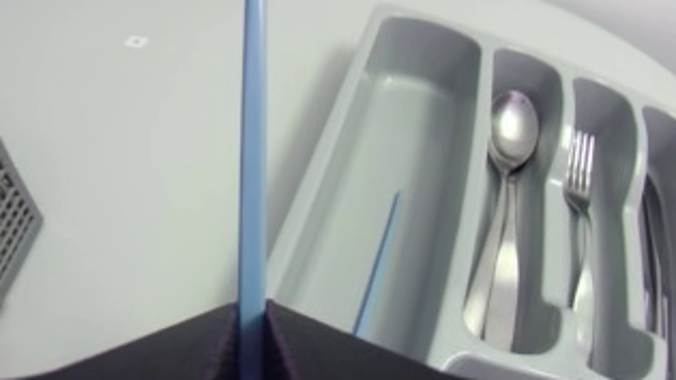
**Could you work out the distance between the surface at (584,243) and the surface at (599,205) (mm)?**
41 mm.

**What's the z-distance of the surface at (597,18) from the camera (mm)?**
540 mm.

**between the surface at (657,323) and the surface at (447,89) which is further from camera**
The surface at (447,89).

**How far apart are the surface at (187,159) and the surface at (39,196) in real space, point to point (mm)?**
104 mm.

